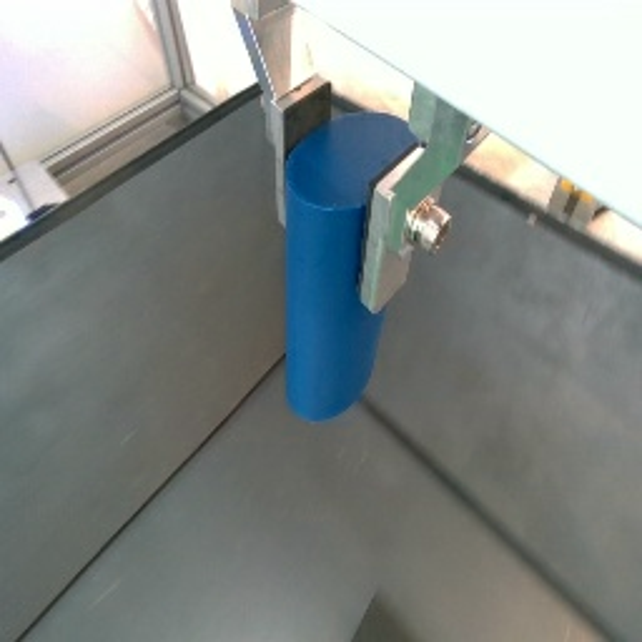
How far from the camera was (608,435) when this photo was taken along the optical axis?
12.83 inches

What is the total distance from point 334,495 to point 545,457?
195mm

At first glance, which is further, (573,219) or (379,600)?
(573,219)

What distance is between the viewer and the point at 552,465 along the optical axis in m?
0.344

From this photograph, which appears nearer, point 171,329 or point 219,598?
point 219,598

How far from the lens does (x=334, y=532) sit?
37.5 cm

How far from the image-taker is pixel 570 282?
1.128ft

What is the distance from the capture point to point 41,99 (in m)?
0.762

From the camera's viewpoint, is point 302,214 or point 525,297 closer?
point 302,214

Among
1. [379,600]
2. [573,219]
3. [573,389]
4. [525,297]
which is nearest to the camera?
[379,600]

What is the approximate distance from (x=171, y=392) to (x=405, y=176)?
1.148ft

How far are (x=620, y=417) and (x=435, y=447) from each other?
0.155m

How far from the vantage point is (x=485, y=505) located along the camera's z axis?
370 mm

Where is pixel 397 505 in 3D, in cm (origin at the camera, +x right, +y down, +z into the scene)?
(8.3, 13.5, 38.7)

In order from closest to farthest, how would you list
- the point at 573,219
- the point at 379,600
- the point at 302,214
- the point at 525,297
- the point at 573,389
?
the point at 302,214, the point at 379,600, the point at 573,389, the point at 525,297, the point at 573,219

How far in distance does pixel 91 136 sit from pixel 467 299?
2.487ft

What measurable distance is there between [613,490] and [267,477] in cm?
30.8

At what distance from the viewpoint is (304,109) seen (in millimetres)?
137

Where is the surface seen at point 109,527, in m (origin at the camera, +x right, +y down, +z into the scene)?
(-0.195, 0.146, 0.371)

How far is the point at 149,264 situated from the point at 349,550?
286mm

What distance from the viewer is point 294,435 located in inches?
16.82

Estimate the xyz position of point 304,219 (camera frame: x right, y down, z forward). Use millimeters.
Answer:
(-3, -25, 126)

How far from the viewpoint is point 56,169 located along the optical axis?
2.403ft
